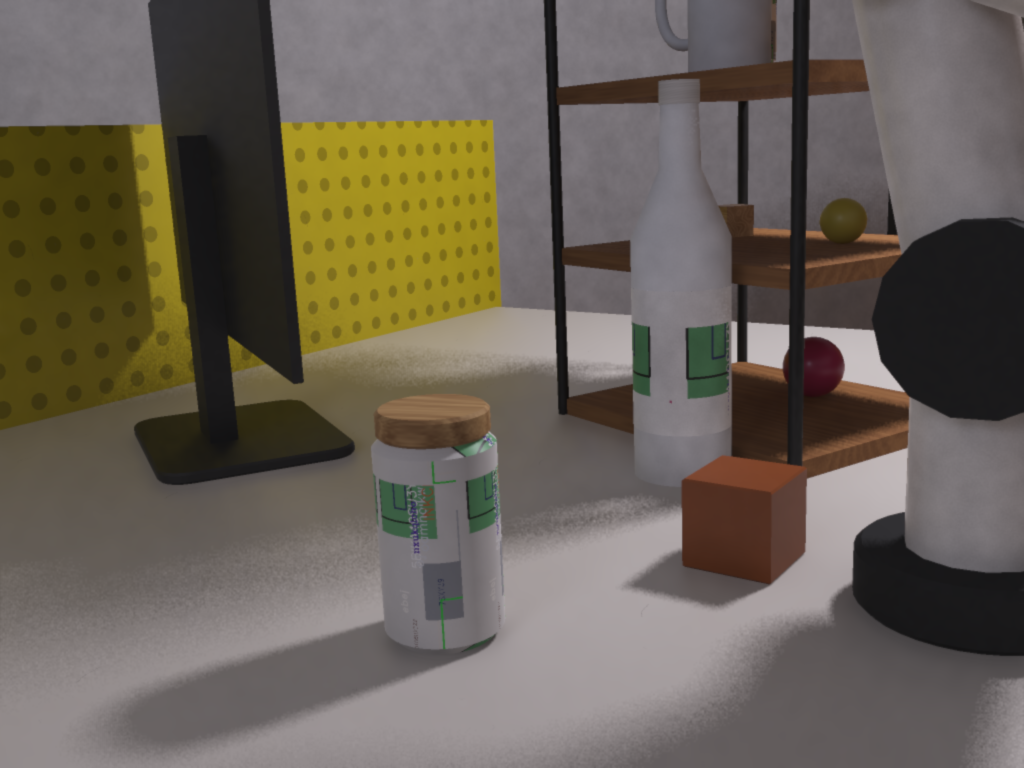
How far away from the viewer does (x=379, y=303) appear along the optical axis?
1.52 metres

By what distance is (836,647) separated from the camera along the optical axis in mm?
547

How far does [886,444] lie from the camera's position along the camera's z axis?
2.836ft

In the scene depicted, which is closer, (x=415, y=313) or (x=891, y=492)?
(x=891, y=492)

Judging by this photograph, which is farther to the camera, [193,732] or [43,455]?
[43,455]

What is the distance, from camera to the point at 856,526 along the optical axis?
0.71 metres

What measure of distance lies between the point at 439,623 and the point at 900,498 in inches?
15.14

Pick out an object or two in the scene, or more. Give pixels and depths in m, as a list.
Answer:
- monitor [229,244]: 0.885 m

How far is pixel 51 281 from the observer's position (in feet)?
3.64

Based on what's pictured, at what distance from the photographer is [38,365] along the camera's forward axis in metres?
1.11

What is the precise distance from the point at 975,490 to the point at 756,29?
45.4 cm

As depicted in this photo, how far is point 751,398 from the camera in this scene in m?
1.01

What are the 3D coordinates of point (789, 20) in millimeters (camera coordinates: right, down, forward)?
(842, -1103, 3216)

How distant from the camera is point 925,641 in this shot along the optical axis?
0.55 m

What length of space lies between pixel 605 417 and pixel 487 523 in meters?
0.45

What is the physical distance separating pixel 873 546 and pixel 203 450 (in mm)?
586

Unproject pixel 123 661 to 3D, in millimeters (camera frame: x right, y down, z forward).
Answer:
(-208, 149, 567)

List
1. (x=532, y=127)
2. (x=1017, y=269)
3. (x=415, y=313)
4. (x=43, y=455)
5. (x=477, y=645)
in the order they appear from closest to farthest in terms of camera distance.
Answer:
(x=1017, y=269) < (x=477, y=645) < (x=43, y=455) < (x=415, y=313) < (x=532, y=127)
